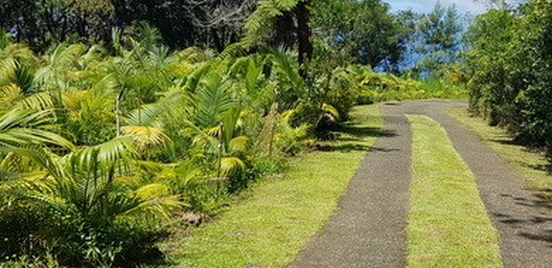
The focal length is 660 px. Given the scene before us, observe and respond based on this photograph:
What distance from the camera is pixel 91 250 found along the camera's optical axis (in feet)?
18.1

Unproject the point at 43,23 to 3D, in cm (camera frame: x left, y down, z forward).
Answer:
(1309, -622, 3736)

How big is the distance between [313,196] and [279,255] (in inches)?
105

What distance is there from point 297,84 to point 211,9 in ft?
71.0

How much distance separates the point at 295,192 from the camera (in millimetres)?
8985

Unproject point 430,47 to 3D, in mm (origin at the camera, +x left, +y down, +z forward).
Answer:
(-14248, -7932, 59722)

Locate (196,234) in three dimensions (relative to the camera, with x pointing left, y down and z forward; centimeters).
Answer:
(83, 105, 689)

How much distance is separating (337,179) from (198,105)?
2396mm

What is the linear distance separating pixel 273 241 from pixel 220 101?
4007 millimetres

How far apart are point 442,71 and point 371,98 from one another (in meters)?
14.8

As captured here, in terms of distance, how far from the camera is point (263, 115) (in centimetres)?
1303

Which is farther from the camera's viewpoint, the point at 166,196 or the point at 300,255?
the point at 166,196

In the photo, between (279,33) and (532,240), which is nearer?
(532,240)

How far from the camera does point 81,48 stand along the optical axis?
17579mm

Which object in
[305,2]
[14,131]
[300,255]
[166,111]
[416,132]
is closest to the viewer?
[14,131]

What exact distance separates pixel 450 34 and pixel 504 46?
154ft

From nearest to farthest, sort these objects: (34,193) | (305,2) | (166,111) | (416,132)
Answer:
(34,193) < (166,111) < (305,2) < (416,132)

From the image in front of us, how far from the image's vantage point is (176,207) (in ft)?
24.1

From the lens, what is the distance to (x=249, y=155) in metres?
10.1

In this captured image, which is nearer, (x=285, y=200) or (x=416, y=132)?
(x=285, y=200)

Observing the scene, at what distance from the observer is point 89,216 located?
5761 millimetres

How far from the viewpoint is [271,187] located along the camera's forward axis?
9.34 meters

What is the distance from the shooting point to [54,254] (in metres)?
5.46
